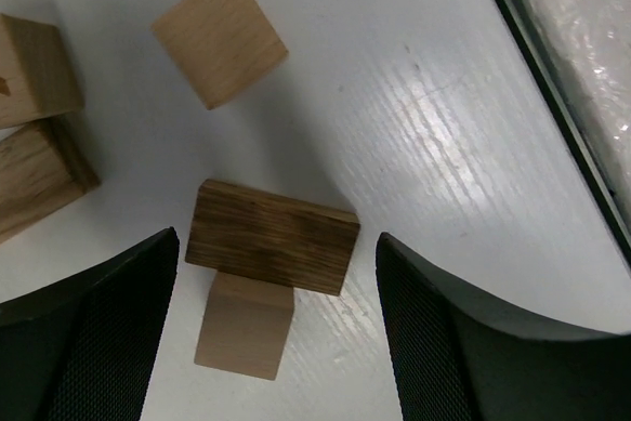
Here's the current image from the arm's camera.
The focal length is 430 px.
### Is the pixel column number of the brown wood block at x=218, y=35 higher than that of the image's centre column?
no

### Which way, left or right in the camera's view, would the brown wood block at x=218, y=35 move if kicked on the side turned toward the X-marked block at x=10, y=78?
right

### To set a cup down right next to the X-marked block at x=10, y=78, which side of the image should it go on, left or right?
left

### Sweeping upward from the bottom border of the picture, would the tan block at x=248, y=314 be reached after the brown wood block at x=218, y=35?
no

